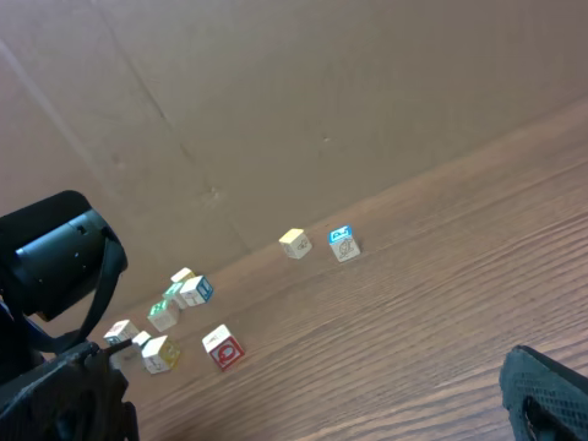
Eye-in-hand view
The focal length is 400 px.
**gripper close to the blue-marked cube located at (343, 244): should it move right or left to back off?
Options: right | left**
left

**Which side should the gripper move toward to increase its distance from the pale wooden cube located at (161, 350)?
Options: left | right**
right

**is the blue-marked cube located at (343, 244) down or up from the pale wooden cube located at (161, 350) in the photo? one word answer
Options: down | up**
up

